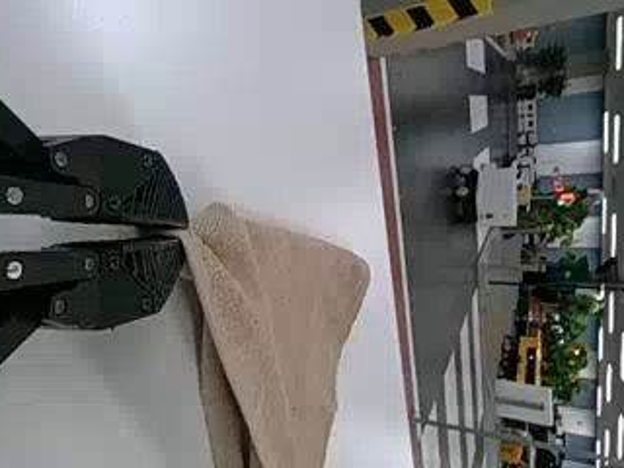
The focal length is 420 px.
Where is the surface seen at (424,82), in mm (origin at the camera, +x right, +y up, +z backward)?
(1046, 1407, -3874)

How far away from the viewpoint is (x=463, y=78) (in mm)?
5697

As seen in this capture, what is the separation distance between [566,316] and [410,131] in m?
11.059

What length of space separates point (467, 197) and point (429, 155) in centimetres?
113.0

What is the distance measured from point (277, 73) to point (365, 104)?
0.603 feet

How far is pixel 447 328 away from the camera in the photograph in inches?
183.15

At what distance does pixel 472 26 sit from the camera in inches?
82.51

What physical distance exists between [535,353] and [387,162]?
6985mm

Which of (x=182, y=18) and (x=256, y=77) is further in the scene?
(x=256, y=77)

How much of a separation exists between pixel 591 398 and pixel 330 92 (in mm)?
15063

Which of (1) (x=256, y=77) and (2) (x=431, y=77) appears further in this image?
(2) (x=431, y=77)

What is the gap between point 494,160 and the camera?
8.314 m

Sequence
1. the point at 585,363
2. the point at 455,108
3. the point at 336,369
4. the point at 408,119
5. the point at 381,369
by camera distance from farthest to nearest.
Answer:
the point at 585,363
the point at 455,108
the point at 408,119
the point at 381,369
the point at 336,369

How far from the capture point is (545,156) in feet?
44.489

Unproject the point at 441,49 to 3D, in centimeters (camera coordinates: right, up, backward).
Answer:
(142.1, 201.8, -453.7)

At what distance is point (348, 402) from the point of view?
1.635ft

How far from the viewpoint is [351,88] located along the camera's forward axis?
0.505 m

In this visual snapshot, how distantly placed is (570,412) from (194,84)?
15.253 meters

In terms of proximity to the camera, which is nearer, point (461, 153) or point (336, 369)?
point (336, 369)

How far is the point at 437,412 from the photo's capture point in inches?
164.62

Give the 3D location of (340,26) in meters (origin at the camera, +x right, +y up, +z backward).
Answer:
(0.033, 0.239, -0.483)

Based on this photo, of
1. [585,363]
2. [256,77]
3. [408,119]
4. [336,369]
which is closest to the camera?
[256,77]

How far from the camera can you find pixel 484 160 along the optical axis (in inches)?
286.23
